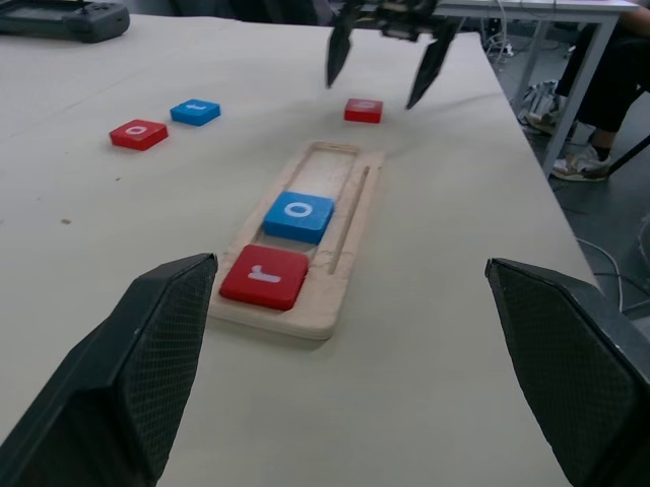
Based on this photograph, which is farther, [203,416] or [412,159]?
[412,159]

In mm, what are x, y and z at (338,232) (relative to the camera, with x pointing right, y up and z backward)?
(6, 8, -199)

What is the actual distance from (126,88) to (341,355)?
0.367 metres

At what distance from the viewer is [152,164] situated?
0.877ft

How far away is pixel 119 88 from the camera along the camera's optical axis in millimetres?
384

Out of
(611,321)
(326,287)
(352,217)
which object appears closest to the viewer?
(611,321)

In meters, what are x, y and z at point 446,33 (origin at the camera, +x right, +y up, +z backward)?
(0.097, 0.174, -0.318)

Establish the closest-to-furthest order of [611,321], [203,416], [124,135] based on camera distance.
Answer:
[611,321] → [203,416] → [124,135]

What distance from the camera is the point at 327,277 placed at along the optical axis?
17.3 cm

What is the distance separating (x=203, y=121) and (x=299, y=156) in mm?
105

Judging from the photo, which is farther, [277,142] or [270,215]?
[277,142]

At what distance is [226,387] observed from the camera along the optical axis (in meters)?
0.136

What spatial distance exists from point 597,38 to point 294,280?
4.624 feet

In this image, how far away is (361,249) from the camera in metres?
0.202

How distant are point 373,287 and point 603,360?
0.399 feet

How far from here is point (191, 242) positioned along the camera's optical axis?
0.664ft

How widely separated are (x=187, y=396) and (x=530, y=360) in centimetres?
7.1

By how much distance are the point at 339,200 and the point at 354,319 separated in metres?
0.081

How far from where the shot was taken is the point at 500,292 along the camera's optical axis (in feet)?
0.321

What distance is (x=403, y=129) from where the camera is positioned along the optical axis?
0.323 meters

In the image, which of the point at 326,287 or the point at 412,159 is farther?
the point at 412,159

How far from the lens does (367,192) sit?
23.2cm

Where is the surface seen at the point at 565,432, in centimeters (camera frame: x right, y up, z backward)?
(4.2, -3.3, -7.0)
